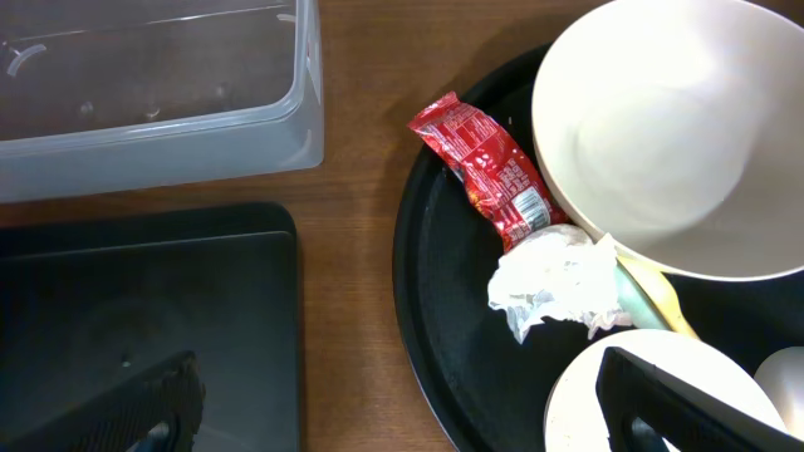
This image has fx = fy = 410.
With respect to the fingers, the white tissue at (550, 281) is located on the right.
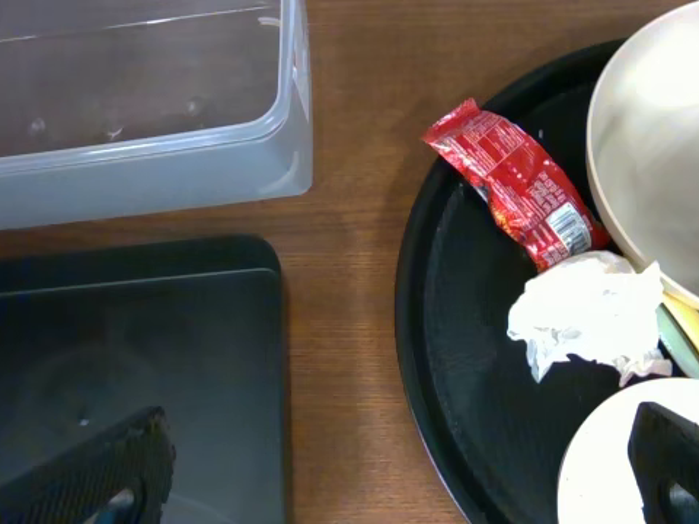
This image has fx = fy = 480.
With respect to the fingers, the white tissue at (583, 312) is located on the right.
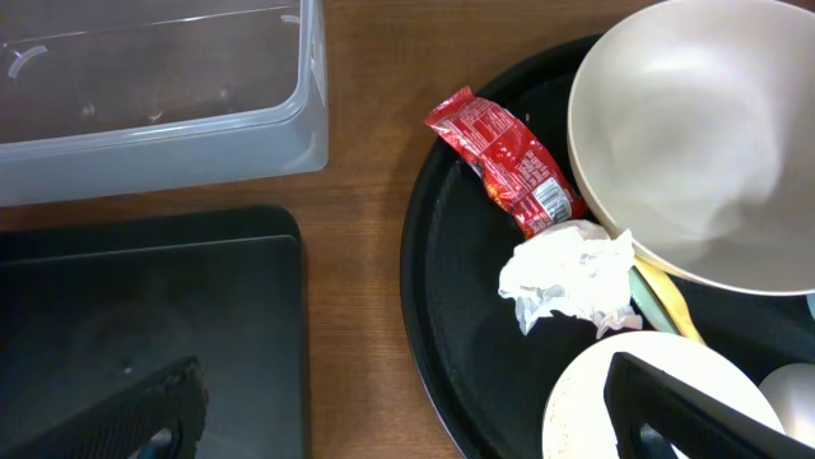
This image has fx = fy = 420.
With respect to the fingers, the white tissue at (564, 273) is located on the right.
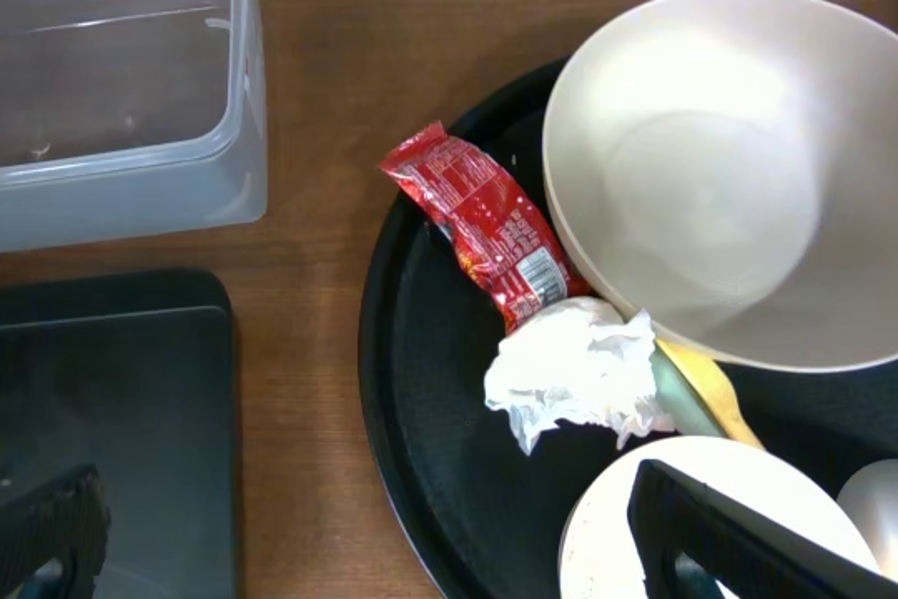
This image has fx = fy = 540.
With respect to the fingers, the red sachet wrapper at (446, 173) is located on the right.
